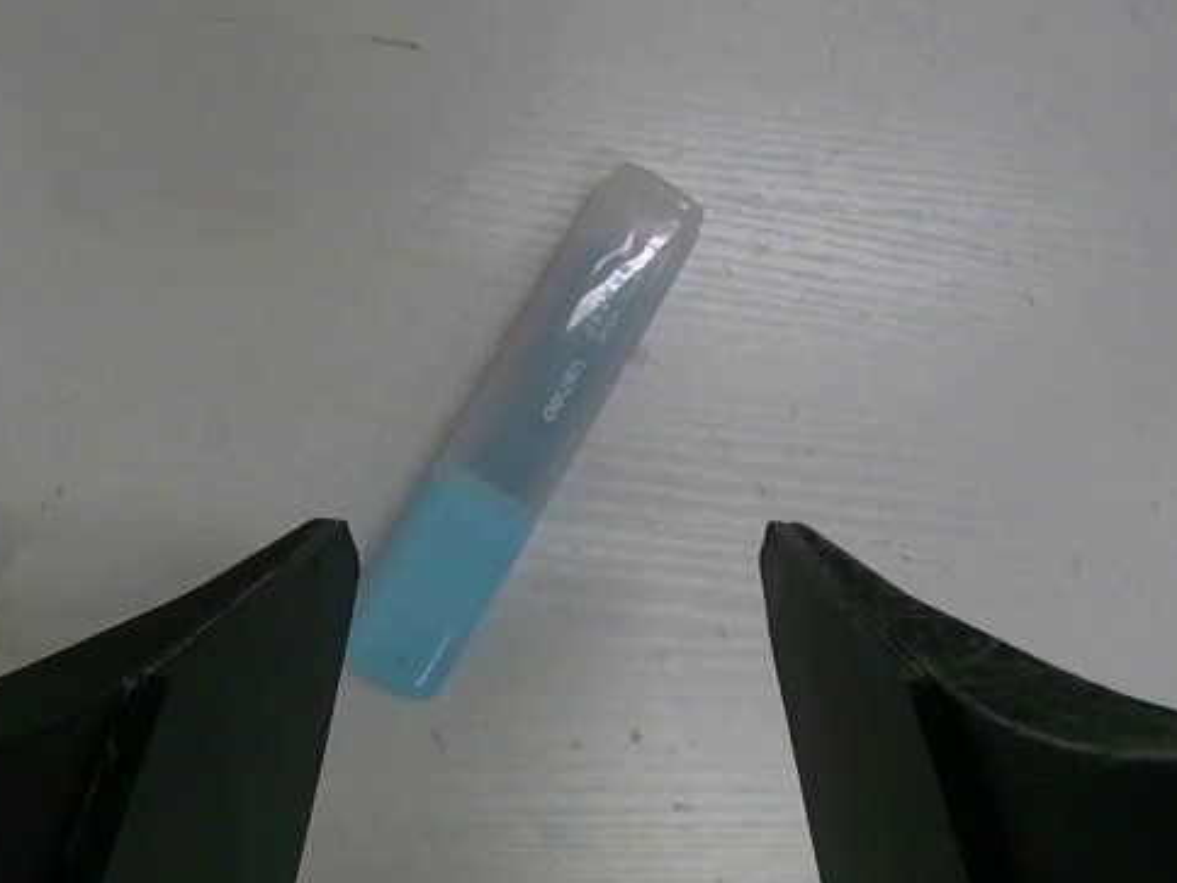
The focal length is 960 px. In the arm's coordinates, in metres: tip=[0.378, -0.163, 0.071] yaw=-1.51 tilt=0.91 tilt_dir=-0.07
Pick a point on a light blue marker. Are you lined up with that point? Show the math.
Light blue marker: at (448, 558)
Spot straight below the gripper: (527, 519)
Gap right in the image ≈ -0.015 m
Gap up in the image ≈ -0.007 m
Image right, in the arm's axes = (cos(yaw), sin(yaw)) = (cos(-1.51), sin(-1.51)) = (0.061, -0.998)
Image up, in the arm's axes = (-sin(yaw), cos(yaw)) = (0.998, 0.061)
Move = gap right × image right + gap up × image up = -0.015 × (0.061, -0.998) + (-0.007) × (0.998, 0.061) = (-0.008, 0.015) m
New position = tip + move = (0.378, -0.163) + (-0.008, 0.015) = (0.370, -0.148) m
Distance to move = √((-0.008)² + 0.015²) = 0.017 m
Lined up (within 0.02 m)? 0.017 < 0.02, so yes
